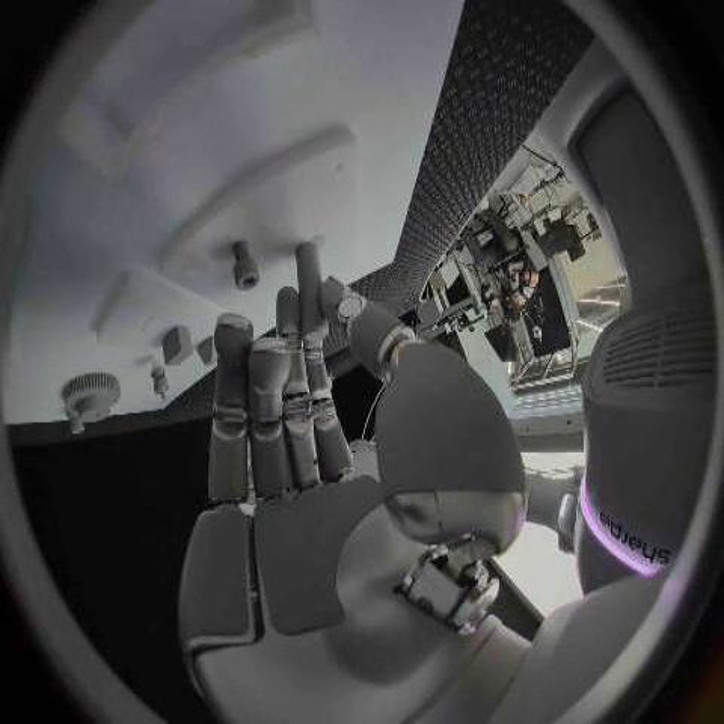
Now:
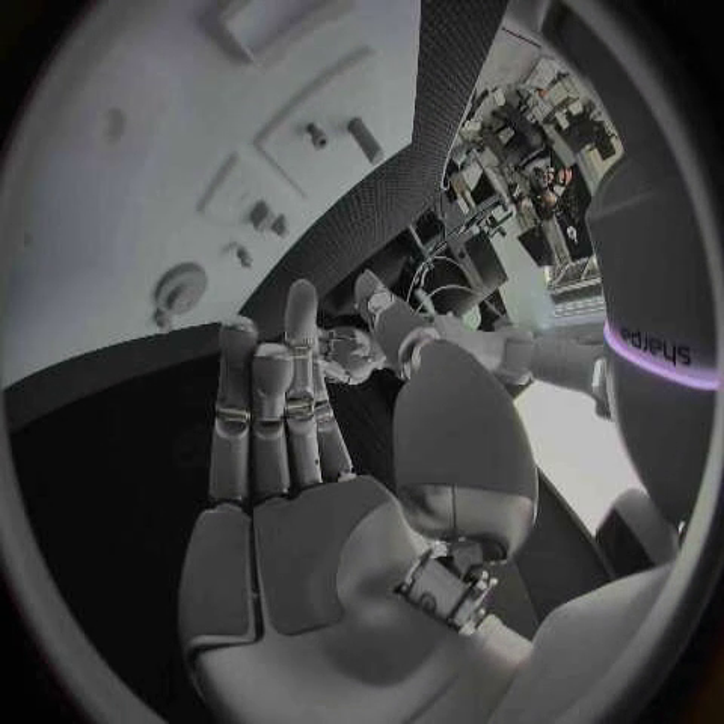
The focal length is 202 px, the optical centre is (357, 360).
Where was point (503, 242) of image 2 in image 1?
[470, 337]
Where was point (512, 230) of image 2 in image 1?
[480, 327]
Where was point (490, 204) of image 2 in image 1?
[464, 305]
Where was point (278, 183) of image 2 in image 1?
[198, 306]
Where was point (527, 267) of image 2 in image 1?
[491, 362]
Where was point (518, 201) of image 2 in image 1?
[488, 301]
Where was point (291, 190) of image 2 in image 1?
[221, 312]
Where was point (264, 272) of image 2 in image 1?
[199, 374]
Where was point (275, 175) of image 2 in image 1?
[191, 299]
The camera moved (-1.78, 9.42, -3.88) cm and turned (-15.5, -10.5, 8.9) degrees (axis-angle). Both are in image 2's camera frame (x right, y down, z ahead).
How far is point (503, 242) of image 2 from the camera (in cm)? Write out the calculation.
Same point in image 1: (470, 337)
Lens distortion: too large to triangulate
Estimated depth ≈ 238.3 cm
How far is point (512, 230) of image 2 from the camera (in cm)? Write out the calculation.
Same point in image 1: (480, 327)
Lens distortion: too large to triangulate
Estimated depth ≈ 226.6 cm
